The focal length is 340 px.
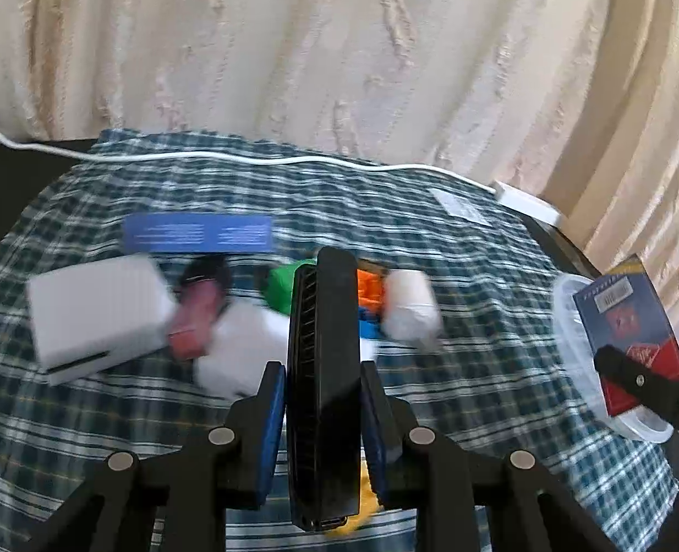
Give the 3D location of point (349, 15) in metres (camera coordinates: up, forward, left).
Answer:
(0.334, 0.340, -0.019)

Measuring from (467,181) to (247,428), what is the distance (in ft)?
1.86

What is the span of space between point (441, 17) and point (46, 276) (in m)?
0.50

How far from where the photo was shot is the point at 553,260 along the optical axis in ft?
1.44

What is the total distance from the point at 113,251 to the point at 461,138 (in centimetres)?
49.5

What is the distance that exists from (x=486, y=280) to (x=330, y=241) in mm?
159

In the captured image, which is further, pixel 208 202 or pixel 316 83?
pixel 316 83

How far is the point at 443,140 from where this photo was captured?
482mm

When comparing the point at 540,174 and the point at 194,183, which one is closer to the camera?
the point at 194,183

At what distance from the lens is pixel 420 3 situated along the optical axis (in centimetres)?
32.6

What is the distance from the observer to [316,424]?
0.321 feet

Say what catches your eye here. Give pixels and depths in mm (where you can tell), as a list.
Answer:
- reddish block [196,323]: 158 mm
- white label [458,203]: 477 mm
- white roll [408,307]: 214 mm
- blue box [199,234]: 200 mm
- adapter [526,200]: 551 mm
- yellow brick [366,510]

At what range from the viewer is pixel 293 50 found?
0.34 metres

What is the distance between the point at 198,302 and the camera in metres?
0.17

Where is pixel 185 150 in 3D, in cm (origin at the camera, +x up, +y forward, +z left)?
(16.4, 38.3, 19.6)

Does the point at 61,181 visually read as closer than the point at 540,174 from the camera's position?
Yes

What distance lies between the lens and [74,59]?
0.27 meters

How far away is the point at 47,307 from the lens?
0.13 m
